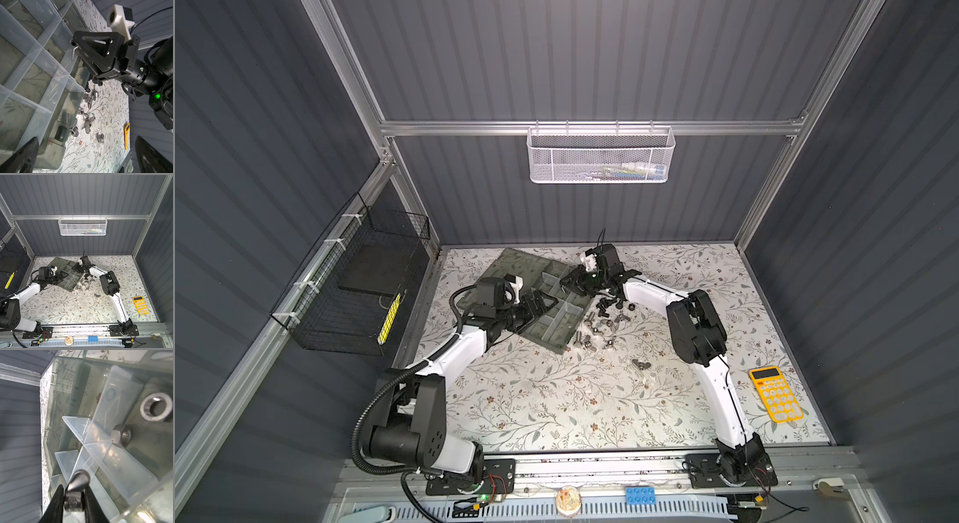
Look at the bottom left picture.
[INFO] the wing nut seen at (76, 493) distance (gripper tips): 0.4 inches
